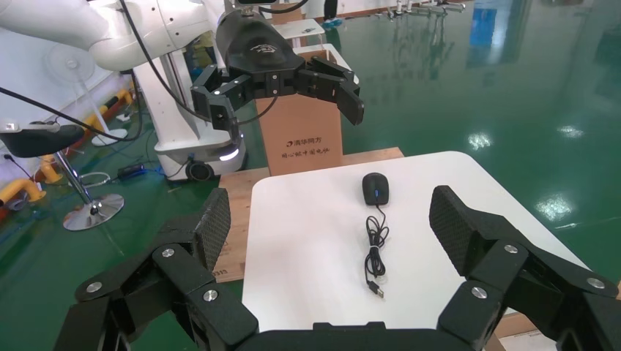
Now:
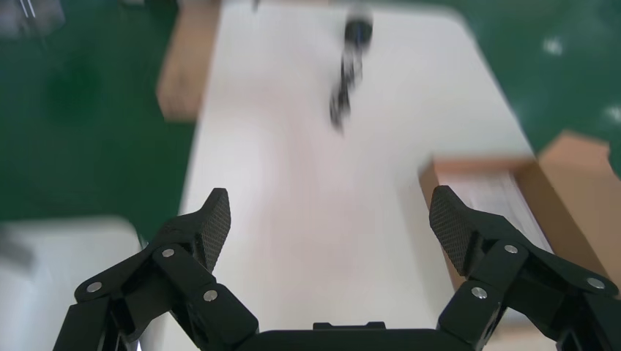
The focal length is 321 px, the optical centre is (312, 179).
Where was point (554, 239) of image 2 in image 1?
out of view
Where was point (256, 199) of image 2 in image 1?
out of view
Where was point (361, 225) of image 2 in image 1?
out of view
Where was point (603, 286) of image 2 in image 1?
on the gripper
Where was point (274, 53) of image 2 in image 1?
[302, 222]
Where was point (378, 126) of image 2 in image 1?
[416, 280]
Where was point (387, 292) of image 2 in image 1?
out of view
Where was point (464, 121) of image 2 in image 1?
hidden
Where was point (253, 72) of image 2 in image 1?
[285, 244]
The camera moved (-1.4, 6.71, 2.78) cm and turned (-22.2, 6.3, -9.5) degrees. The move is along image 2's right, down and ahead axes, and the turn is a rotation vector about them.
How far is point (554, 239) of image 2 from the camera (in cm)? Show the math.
Match in image 1: out of view, so can't triangulate
Depth: about 47.0 cm
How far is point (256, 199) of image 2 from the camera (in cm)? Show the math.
Match in image 1: out of view, so can't triangulate
Depth: about 44.0 cm
